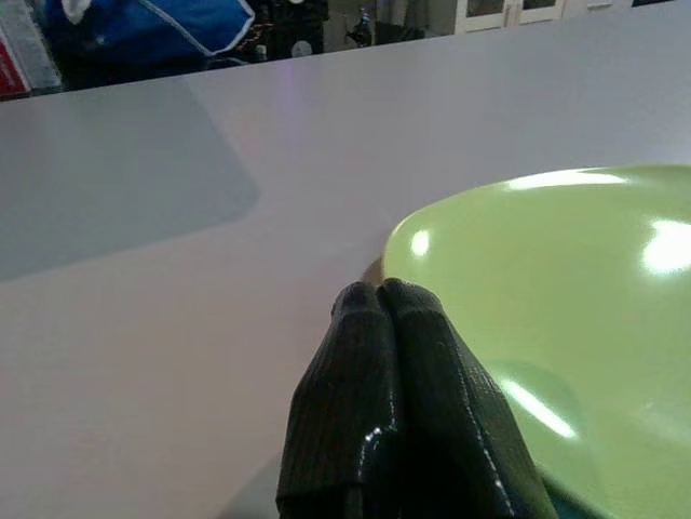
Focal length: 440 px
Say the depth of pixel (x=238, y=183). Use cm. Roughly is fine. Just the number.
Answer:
28
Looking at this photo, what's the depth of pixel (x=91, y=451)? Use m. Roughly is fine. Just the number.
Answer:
0.13
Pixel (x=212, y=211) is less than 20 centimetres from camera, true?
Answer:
no
